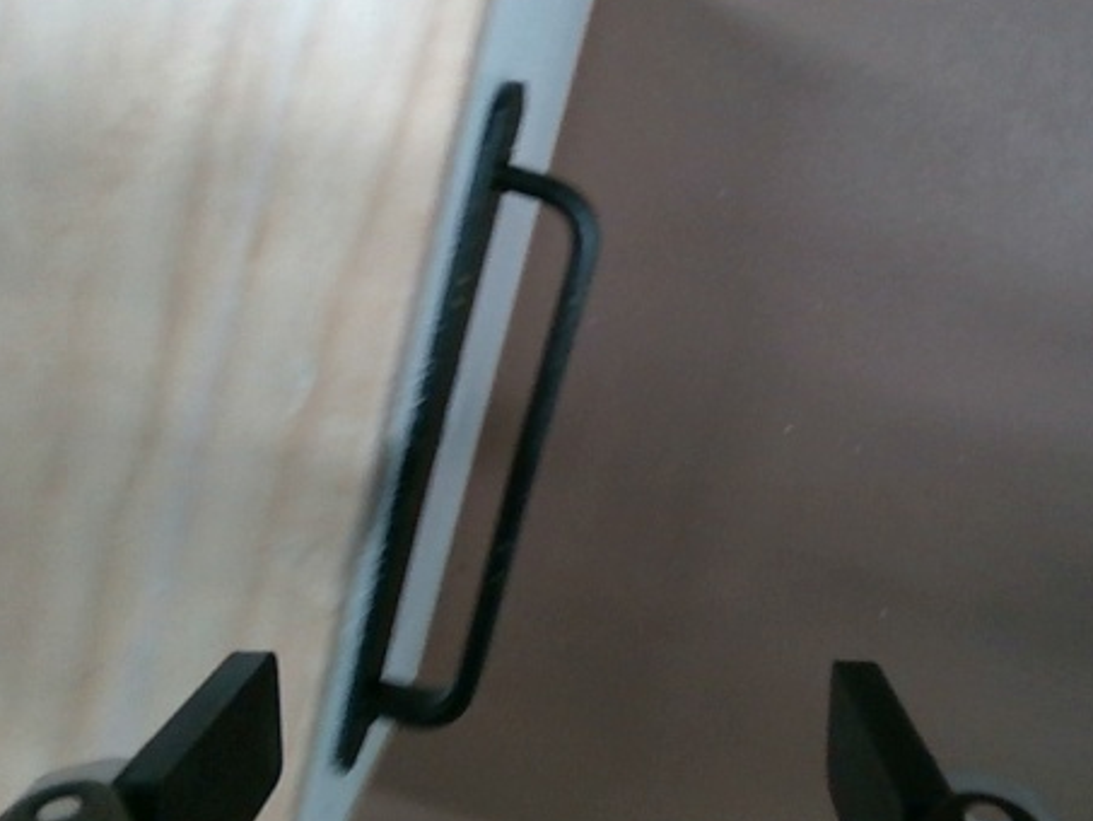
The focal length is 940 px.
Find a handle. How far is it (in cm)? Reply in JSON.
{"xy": [418, 706], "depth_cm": 25.2}
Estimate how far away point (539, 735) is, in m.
0.453
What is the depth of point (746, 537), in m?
0.426
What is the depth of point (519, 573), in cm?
43.7
